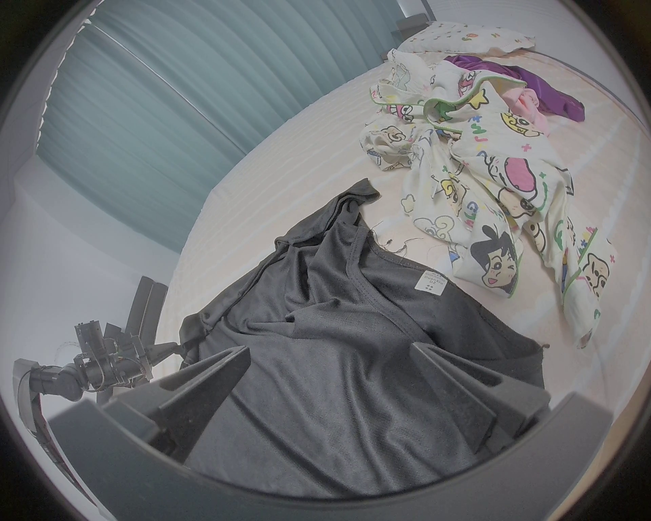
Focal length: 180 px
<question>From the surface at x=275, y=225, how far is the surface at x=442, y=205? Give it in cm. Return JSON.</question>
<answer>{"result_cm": 27.0}</answer>
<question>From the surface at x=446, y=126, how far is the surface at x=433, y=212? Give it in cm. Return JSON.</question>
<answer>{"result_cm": 9.5}</answer>
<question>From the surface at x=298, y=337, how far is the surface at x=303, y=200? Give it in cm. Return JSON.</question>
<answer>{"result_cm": 22.9}</answer>
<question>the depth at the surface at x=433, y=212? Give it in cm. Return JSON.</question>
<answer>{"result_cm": 13.6}</answer>
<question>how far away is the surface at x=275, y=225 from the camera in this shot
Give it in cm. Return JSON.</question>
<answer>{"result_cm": 31.8}</answer>
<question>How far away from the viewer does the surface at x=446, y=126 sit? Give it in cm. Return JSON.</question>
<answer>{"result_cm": 12.6}</answer>
